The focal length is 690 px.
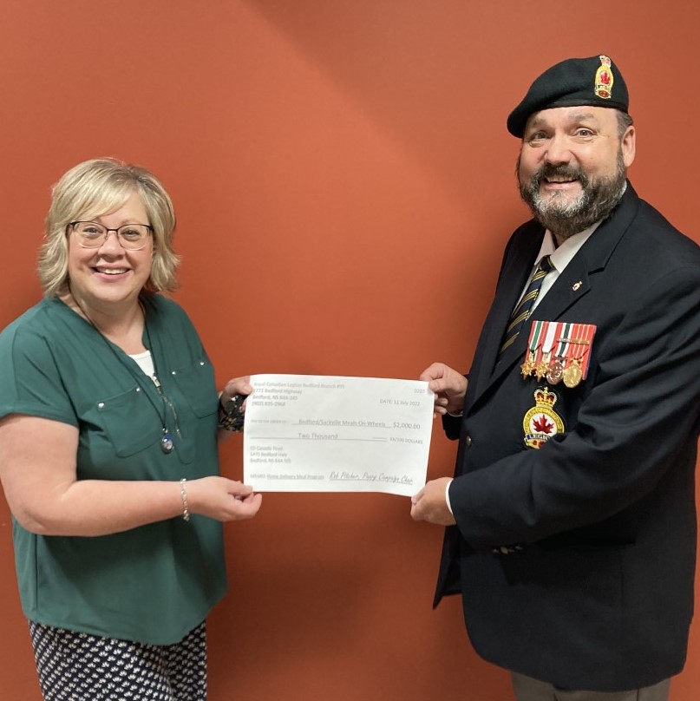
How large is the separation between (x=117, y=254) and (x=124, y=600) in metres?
0.69

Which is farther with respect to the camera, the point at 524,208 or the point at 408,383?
the point at 524,208

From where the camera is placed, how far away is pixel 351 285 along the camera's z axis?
1855 mm

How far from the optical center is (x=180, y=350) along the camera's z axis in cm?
155

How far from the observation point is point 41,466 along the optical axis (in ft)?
4.17

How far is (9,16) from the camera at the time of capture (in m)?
1.64

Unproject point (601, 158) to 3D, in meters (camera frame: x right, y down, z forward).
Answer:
(0.51, -0.39, 1.40)

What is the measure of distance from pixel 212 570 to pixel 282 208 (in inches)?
35.8

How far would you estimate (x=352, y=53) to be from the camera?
1756mm

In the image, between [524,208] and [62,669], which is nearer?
[62,669]

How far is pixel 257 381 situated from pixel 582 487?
2.33 feet

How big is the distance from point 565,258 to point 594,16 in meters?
0.75

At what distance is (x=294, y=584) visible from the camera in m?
2.02

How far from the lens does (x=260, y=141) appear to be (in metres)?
1.77

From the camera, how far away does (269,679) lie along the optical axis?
2061 mm

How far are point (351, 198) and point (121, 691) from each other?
1.26 m

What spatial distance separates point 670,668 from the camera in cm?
141

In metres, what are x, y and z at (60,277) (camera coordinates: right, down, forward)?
(-0.57, -0.14, 1.37)

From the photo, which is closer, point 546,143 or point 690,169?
point 546,143

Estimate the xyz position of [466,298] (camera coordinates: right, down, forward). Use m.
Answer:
(0.32, -0.14, 1.90)

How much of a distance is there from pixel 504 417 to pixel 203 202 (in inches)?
36.9
